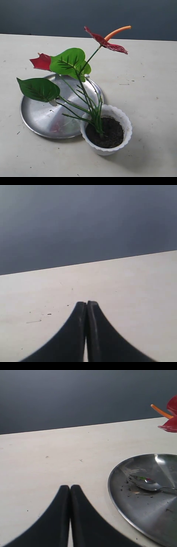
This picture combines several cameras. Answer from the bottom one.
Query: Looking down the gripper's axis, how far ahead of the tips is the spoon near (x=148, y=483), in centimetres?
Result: It's 23.7 centimetres.
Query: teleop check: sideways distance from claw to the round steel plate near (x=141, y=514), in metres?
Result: It comes to 0.130 metres right.
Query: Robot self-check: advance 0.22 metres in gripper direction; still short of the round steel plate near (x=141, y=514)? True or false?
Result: False
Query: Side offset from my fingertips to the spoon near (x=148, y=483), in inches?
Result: It's 6.6 inches right.
